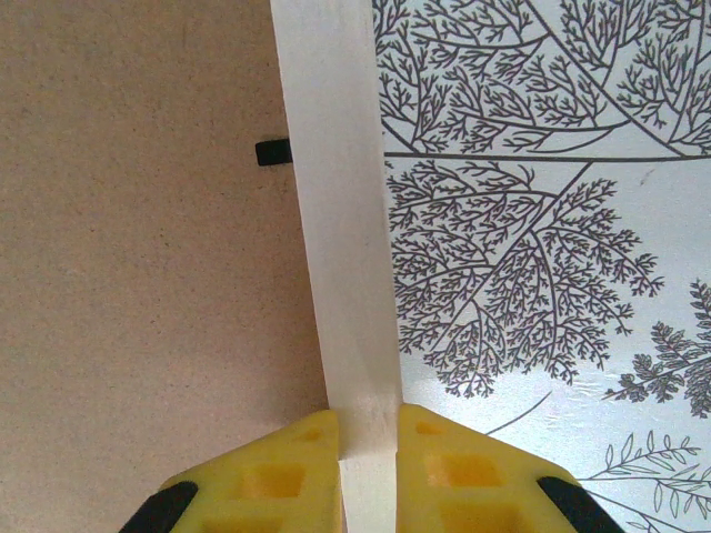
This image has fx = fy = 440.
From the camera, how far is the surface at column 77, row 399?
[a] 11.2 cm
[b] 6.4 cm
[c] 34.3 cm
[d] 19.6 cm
[a]
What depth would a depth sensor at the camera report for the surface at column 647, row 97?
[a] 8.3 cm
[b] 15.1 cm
[a]
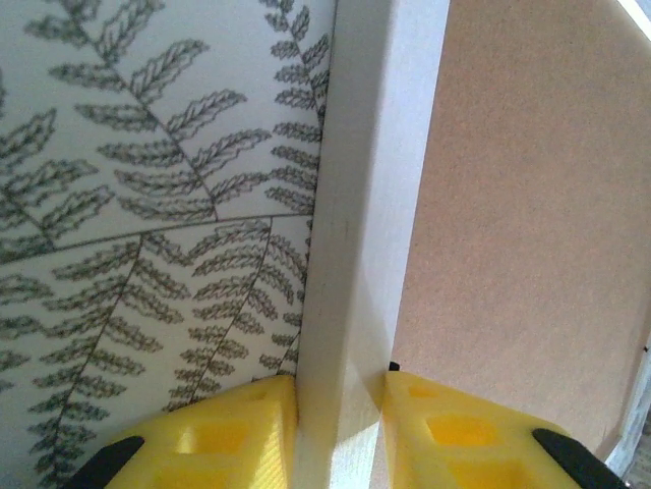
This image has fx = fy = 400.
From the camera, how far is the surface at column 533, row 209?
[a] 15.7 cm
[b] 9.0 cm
[a]
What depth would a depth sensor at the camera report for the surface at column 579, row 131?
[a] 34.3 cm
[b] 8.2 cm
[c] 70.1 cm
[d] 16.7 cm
[d]
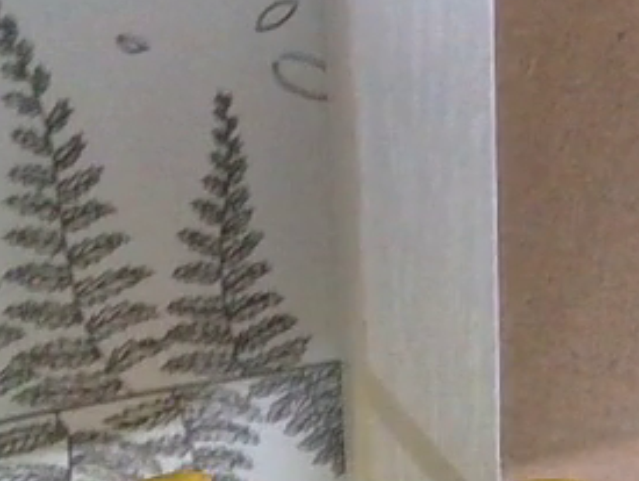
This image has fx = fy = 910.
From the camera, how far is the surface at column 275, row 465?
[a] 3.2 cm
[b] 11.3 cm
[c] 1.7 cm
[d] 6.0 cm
[b]
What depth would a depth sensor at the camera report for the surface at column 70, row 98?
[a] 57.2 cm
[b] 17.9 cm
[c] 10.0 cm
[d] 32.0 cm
[c]
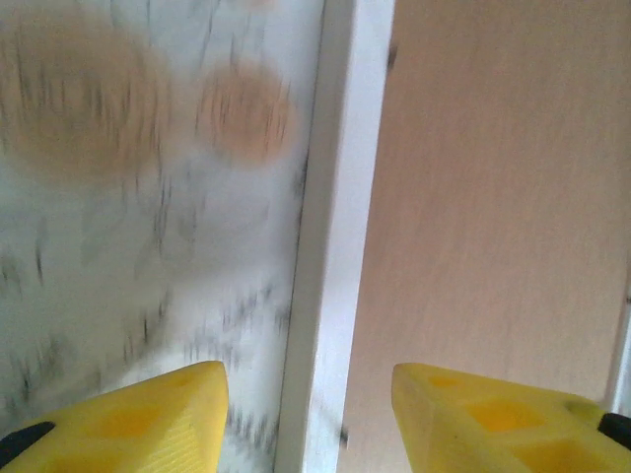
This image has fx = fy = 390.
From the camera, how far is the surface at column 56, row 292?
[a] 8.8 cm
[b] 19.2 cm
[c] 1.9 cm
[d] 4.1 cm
[a]
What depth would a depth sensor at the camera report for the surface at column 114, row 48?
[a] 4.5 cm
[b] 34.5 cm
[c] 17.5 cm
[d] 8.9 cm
[d]
